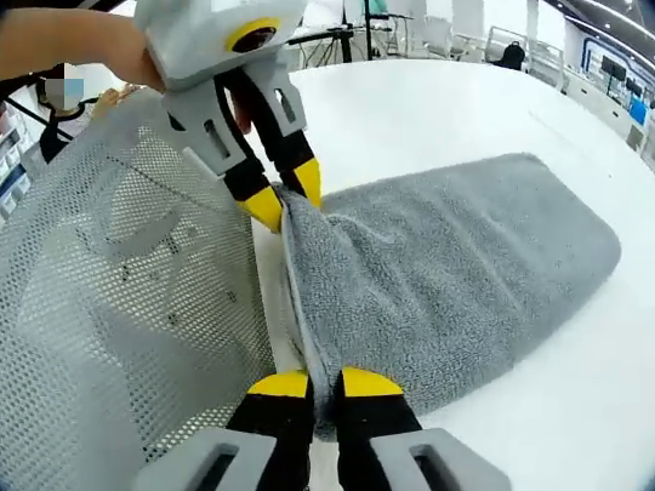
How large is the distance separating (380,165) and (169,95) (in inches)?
8.65

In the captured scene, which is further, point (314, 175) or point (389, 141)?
point (389, 141)

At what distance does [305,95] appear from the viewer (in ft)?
1.513

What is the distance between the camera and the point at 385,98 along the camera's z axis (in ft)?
1.328

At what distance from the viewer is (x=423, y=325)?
0.139m

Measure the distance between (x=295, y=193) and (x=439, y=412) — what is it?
0.580 feet

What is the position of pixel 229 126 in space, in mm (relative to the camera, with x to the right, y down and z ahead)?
(-60, -74, 139)

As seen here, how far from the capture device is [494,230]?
17.7 centimetres

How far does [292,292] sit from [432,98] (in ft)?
1.489

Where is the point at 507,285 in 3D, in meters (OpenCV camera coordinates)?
(0.128, 0.027, 0.148)

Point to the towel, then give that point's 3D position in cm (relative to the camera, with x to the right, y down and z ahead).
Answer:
[462,269], at (9.4, 1.6, 16.1)

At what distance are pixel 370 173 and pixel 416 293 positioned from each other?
152 millimetres

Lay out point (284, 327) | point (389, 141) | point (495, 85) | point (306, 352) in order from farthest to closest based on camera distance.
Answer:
point (495, 85)
point (389, 141)
point (284, 327)
point (306, 352)

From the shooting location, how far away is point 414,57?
228.8cm

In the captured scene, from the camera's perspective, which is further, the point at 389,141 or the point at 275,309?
the point at 389,141

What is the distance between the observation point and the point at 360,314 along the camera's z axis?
140 millimetres

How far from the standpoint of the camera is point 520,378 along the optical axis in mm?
119

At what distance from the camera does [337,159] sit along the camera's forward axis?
286mm
